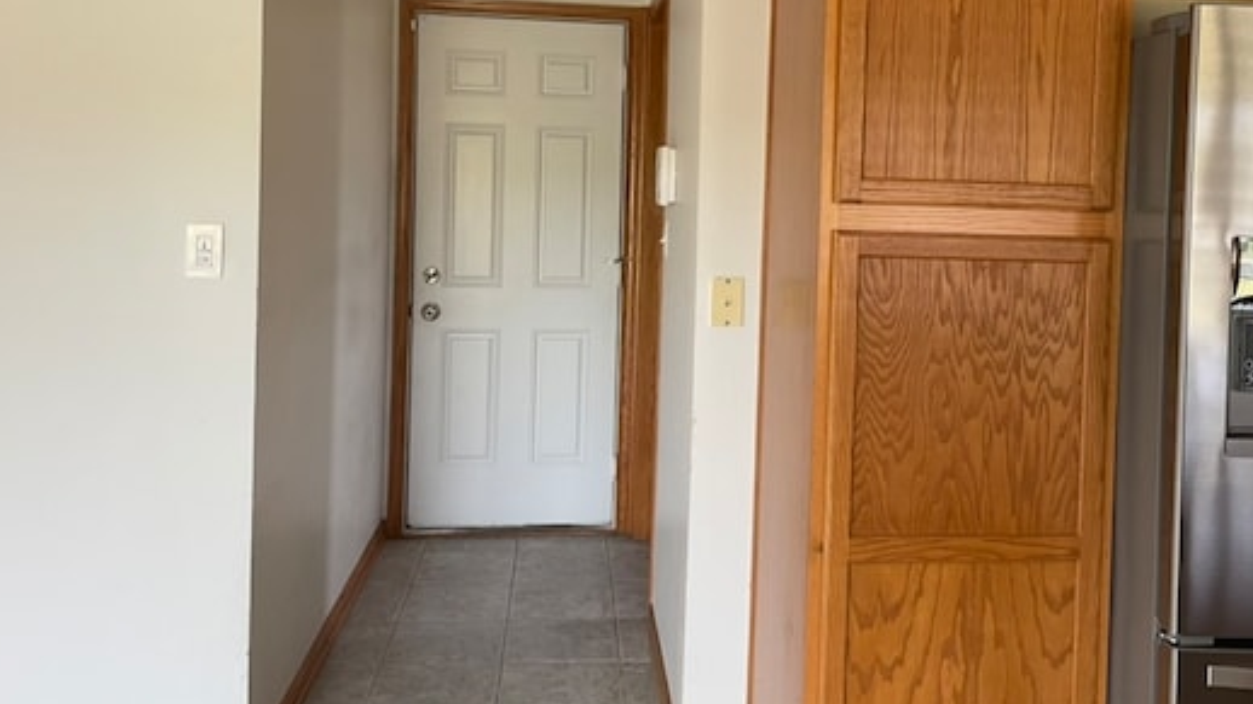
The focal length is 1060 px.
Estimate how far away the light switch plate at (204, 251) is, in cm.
223.8
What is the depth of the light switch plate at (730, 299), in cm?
238.5
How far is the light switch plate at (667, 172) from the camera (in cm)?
288.5
